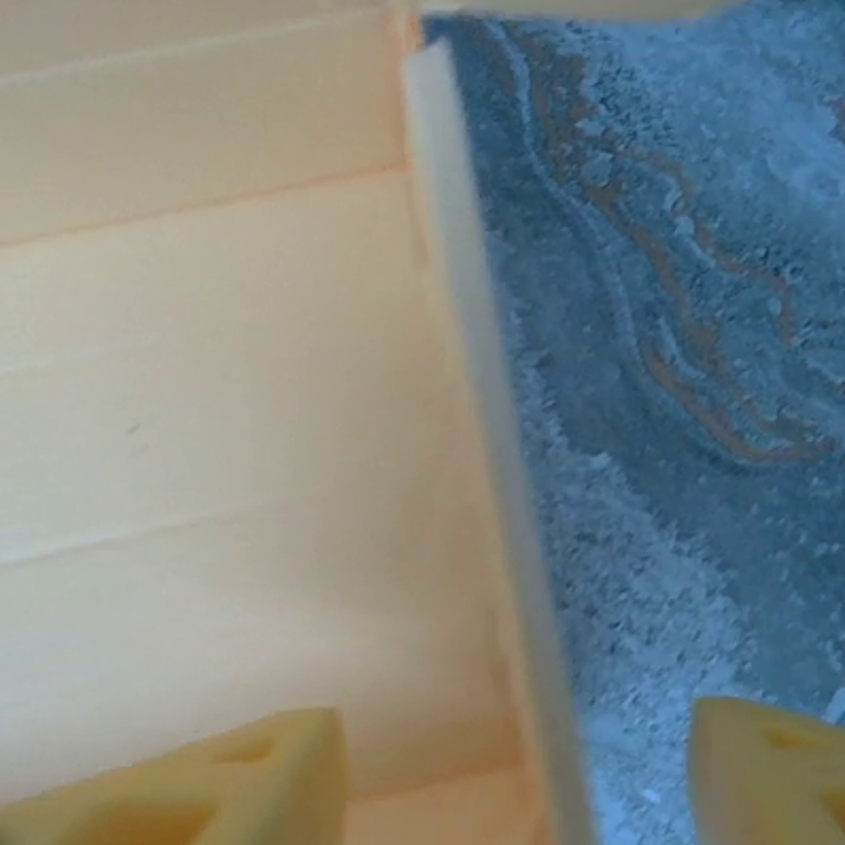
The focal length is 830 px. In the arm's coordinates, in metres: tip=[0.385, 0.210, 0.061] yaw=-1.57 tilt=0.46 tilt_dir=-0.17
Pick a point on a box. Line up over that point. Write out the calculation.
Box: pixel (177, 470)
Spot straight below the gripper: (493, 642)
Error right in the picture ≈ -0.050 m
Error up in the picture ≈ 0.030 m
Picture right, in the arm's axes = (cos(yaw), sin(yaw)) = (cos(-1.57), sin(-1.57)) = (0.001, -1.000)
Picture up, in the arm's axes = (-sin(yaw), cos(yaw)) = (1.000, 0.001)
Move = error right · picture right + error up · picture up = -0.050 · (0.001, -1.000) + 0.030 · (1.000, 0.001) = (0.030, 0.050) m
Goal = tip + move = (0.385, 0.210) + (0.030, 0.050) = (0.415, 0.260) m
Length of the move = √(0.030² + 0.050²) = 0.058 m
Lined up before the move (within 0.02 m)? 0.058 ≥ 0.02, so no
